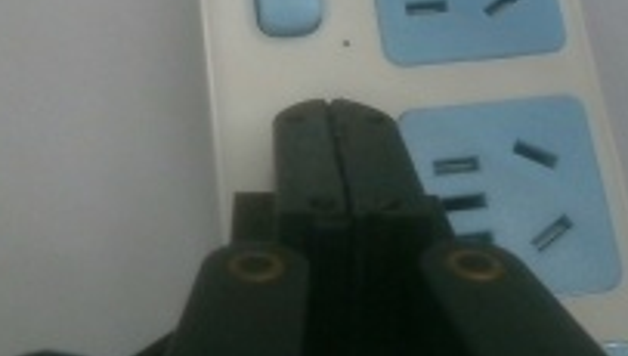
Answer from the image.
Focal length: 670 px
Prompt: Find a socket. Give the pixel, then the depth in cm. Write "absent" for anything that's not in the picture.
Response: (518, 190), 11.9 centimetres

